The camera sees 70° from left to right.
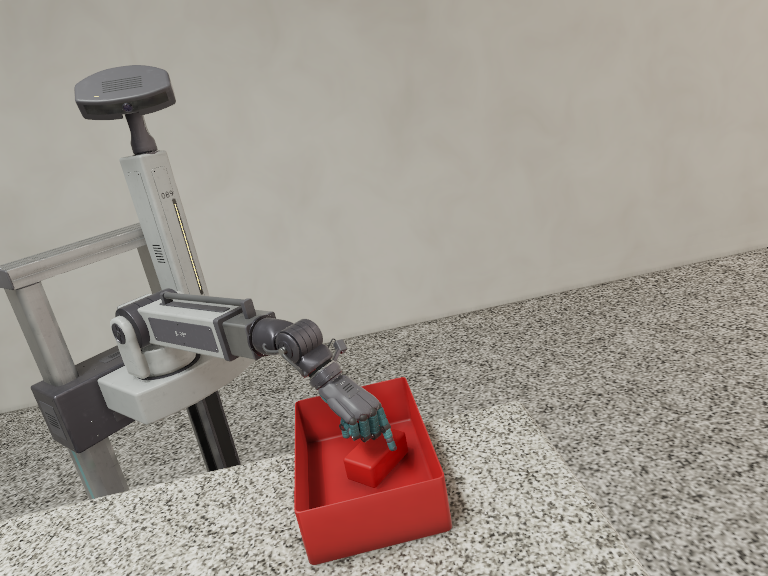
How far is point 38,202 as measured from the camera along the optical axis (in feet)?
10.422

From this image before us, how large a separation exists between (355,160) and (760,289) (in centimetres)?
263.3

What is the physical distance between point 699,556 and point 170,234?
6.158 feet

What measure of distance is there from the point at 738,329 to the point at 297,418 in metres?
2.825

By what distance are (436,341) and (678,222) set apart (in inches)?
75.99

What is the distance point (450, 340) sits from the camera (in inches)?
135.75

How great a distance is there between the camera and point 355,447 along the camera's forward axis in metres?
1.061

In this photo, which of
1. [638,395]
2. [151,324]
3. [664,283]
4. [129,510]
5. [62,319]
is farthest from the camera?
[664,283]

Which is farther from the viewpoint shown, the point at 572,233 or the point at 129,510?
the point at 572,233

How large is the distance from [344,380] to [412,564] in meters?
0.326

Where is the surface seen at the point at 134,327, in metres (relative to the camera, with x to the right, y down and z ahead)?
(-0.591, 0.094, 1.293)

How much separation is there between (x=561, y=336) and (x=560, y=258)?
0.734m

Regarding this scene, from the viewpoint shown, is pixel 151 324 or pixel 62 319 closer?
pixel 151 324

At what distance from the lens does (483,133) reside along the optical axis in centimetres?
342.2

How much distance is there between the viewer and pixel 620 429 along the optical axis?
2.369m

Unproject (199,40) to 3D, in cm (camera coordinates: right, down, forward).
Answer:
(-102.5, -137.5, 303.3)

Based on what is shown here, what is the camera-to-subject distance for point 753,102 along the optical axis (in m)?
3.614

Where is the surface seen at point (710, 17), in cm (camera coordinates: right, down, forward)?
(203.2, -168.4, 339.7)

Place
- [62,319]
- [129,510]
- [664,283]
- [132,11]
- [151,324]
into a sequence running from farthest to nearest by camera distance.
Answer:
[664,283] > [62,319] > [132,11] > [151,324] > [129,510]

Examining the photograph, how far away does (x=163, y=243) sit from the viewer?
57.33 inches

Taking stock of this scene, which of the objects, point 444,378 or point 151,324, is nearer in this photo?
point 151,324

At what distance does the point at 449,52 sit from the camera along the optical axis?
10.635ft

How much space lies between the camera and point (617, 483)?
207.9cm
